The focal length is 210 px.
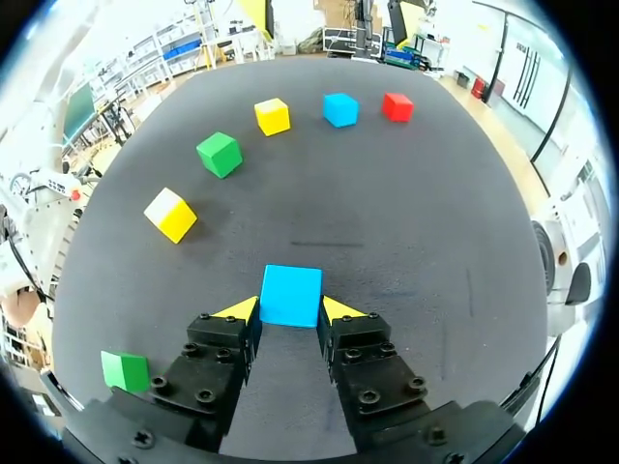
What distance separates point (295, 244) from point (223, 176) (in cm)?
10.0

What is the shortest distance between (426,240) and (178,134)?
1.081 ft

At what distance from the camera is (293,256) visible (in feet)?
0.48

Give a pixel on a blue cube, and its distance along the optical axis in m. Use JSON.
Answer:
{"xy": [291, 295], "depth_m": 0.099}

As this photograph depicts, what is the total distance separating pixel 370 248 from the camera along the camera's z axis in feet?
0.47

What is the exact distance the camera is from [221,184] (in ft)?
0.61

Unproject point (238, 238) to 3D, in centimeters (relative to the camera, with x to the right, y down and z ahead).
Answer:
(-4.4, 1.1, 15.5)

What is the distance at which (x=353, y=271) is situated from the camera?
13.7 centimetres

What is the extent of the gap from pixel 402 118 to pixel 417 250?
0.19 meters

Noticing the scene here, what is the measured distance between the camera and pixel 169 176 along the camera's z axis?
0.20 meters

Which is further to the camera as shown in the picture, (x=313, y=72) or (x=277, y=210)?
(x=313, y=72)

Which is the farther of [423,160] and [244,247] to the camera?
[423,160]

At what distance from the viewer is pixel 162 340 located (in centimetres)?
11.4

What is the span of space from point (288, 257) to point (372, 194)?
0.296 feet

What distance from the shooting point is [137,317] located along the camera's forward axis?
0.401 feet

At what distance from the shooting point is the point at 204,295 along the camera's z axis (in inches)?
5.25

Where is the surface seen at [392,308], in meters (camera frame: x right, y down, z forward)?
(0.066, 0.058, 0.121)

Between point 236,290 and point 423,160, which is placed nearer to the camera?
point 236,290
